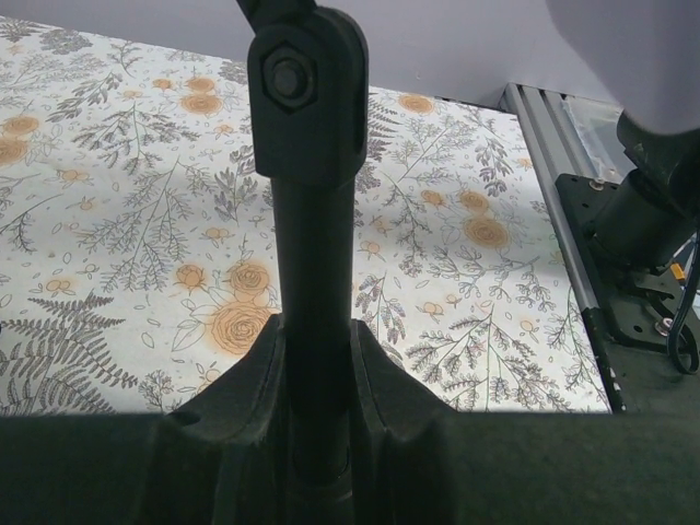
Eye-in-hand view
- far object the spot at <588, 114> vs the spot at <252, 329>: spot at <588, 114>
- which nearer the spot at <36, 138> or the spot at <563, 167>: spot at <36, 138>
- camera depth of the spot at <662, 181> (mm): 316
